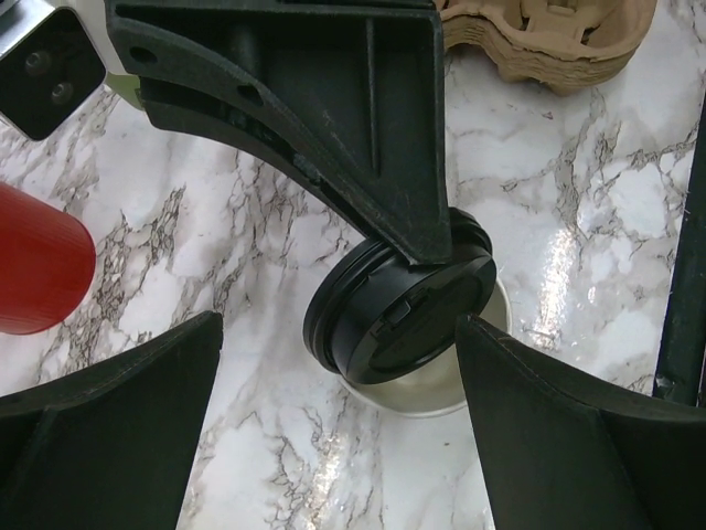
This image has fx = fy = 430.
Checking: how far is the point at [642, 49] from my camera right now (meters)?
0.348
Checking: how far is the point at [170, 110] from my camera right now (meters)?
0.157
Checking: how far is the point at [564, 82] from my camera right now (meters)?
0.300
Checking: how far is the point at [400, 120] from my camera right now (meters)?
0.144
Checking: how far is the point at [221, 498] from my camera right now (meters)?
0.294
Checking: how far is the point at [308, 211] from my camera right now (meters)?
0.342
